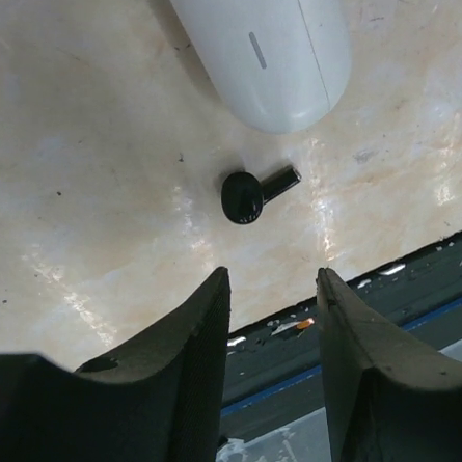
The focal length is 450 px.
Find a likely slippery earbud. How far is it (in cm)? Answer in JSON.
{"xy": [246, 194], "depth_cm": 15.9}
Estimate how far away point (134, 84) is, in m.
0.128
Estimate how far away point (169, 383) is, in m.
0.061
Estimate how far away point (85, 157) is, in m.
0.136
